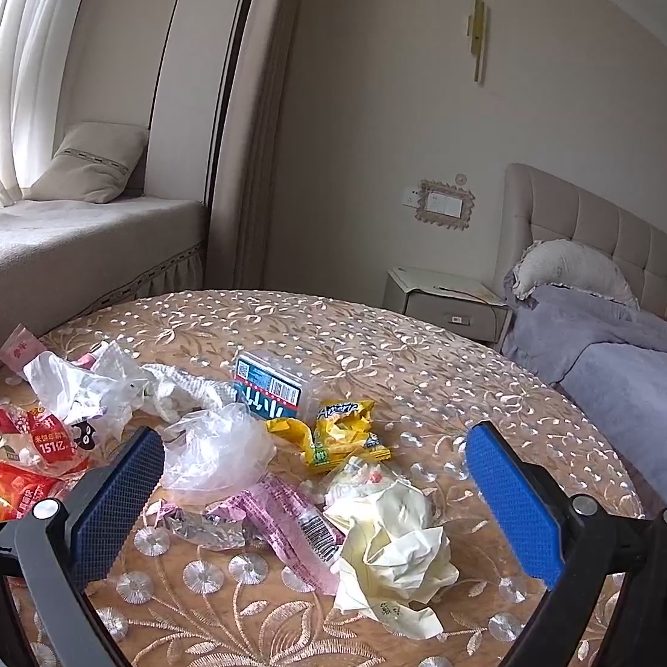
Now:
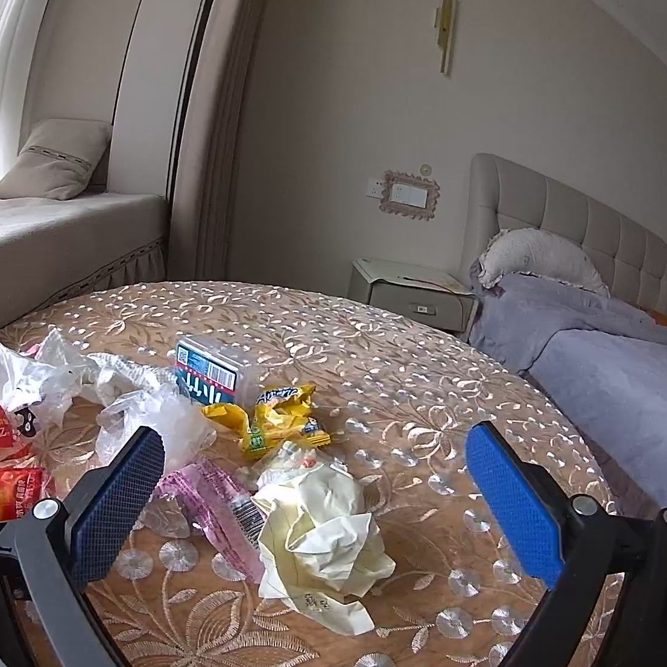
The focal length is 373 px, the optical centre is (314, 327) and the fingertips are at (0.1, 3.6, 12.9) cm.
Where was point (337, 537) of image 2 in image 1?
[412, 549]
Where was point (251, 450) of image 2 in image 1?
[315, 465]
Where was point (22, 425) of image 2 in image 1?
[79, 438]
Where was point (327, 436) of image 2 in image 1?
[387, 451]
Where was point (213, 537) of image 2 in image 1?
[283, 553]
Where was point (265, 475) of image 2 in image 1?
[334, 490]
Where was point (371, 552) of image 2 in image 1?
[439, 562]
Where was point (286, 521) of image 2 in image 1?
[364, 537]
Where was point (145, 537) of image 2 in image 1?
[212, 551]
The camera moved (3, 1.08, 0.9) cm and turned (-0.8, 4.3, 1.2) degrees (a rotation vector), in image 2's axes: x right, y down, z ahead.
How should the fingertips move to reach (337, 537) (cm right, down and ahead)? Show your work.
Match in image 1: (412, 549)
Lens distortion: too large to triangulate
Estimated depth: about 15.8 cm
Right of the camera: about 1.1 cm
Down from the camera: about 10.1 cm
From the fingertips = (right, down, depth) - fingertips = (1.1, 10.1, 15.8) - (0.1, 3.6, 12.9) = (1.0, 6.5, 2.9) cm
Would closing now pinch that exact spot? no
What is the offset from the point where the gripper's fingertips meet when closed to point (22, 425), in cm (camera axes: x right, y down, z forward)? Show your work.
Match in image 1: (79, 438)
Lens distortion: too large to triangulate
Estimated depth: about 21.5 cm
Right of the camera: about -22.7 cm
Down from the camera: about 7.6 cm
From the fingertips = (right, down, depth) - fingertips = (-22.7, 7.6, 21.5) - (0.1, 3.6, 12.9) = (-22.8, 4.0, 8.6) cm
Would closing now pinch that exact spot? no
